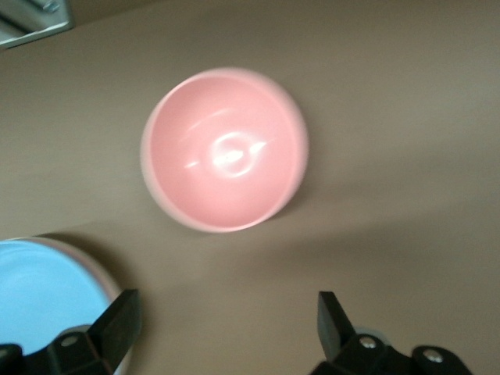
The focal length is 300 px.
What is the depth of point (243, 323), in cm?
31.5
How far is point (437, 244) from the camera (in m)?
0.29
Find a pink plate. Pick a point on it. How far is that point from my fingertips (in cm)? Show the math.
Where the fingertips would meet: pixel (232, 298), depth: about 16.4 cm
Pink plate: pixel (224, 150), depth: about 29.3 cm
Forward = object depth - fingertip depth = 29.3 - 16.4 = 12.9 cm
Right of the fingertips: about -1.6 cm
Down from the fingertips: about -9.7 cm
Total distance = sqrt(forward^2 + right^2 + down^2) = sqrt(12.9^2 + (-1.6)^2 + (-9.7)^2) = 16.2 cm
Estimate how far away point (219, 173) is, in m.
0.29
